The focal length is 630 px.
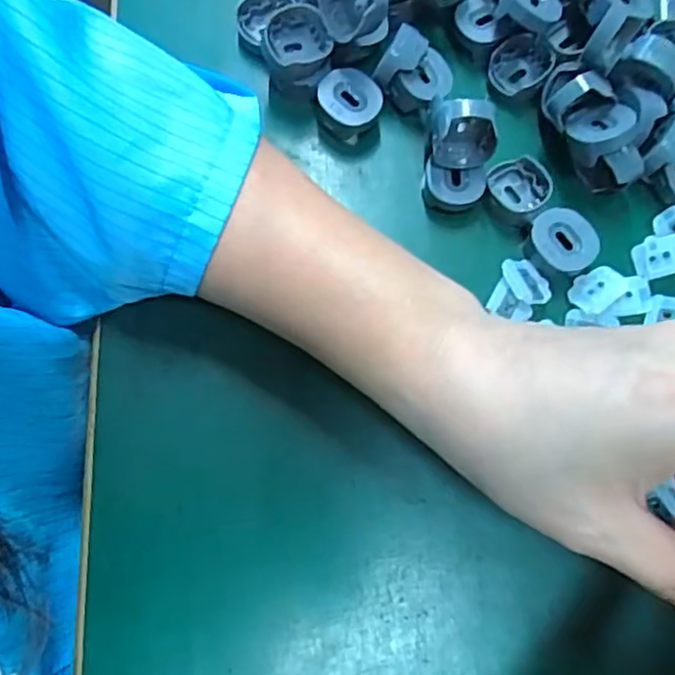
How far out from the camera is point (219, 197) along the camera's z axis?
20.6 centimetres

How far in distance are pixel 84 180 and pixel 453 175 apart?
14.6 cm

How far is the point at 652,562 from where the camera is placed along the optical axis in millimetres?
177

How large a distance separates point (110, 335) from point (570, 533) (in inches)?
7.23

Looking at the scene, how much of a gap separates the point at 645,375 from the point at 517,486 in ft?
0.156

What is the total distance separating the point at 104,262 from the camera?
0.731ft

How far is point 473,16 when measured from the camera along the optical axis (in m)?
0.285

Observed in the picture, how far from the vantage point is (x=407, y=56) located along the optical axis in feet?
0.880

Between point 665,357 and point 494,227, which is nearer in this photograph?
point 665,357

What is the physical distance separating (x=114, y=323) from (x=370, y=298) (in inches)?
4.54

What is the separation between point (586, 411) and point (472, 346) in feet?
0.134

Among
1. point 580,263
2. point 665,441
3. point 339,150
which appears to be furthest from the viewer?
point 339,150

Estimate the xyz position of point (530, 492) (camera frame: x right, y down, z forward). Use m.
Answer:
(0.055, 0.044, 0.180)

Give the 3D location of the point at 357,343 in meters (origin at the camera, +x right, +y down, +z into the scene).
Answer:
(0.006, 0.002, 0.200)

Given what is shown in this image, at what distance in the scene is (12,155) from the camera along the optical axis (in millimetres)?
211

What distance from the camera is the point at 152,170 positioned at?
0.657ft

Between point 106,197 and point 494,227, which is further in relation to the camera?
point 494,227

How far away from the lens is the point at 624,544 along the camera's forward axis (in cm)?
17.7

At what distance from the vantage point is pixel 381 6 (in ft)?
0.821

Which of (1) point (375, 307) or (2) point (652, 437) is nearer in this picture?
(2) point (652, 437)

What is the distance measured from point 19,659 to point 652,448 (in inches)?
7.73

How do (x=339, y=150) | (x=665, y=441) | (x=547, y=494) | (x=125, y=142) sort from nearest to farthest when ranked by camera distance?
1. (x=665, y=441)
2. (x=547, y=494)
3. (x=125, y=142)
4. (x=339, y=150)

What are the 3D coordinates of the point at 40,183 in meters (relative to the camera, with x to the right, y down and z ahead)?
(-0.100, -0.052, 0.213)
